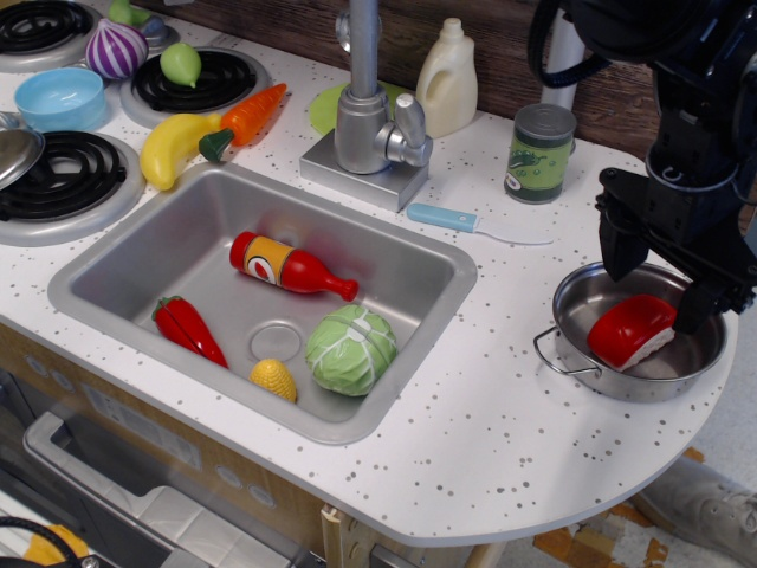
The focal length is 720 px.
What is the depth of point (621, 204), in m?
0.400
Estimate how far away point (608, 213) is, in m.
0.403
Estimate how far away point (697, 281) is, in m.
0.371
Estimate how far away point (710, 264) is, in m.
0.376
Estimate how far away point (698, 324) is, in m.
0.387
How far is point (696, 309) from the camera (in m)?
0.379
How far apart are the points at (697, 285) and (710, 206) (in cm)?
4.3
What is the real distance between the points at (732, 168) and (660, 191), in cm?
3.5
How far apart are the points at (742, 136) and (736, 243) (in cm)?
7.5
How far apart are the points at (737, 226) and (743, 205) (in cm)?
1.5
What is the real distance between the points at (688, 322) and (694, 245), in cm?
5.1
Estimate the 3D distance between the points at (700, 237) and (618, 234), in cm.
4.8
